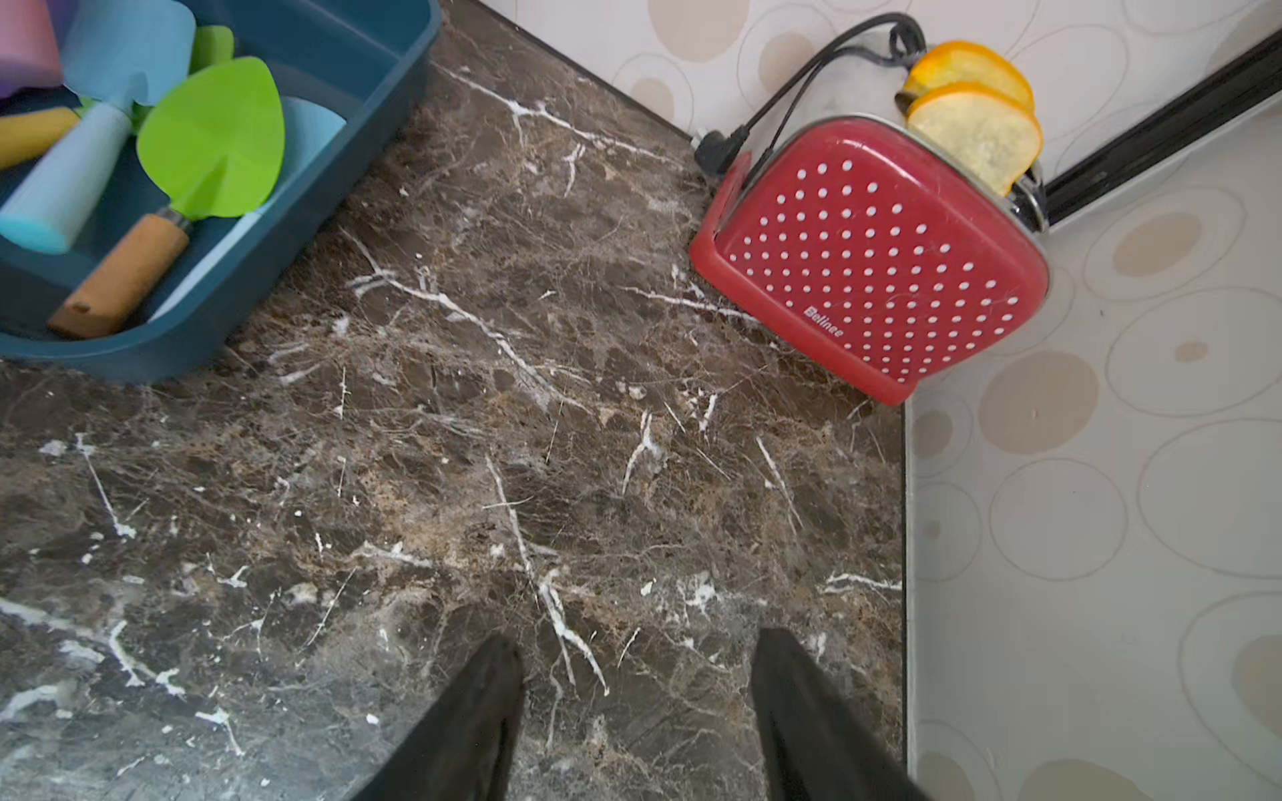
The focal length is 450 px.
Suppose the image is mirrored across its vertical midline. Is the wooden handle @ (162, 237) then right or left of centre?
right
Reading this photo left to right like a line of text, which comes first, the red polka-dot toaster or the wooden handle?
the wooden handle
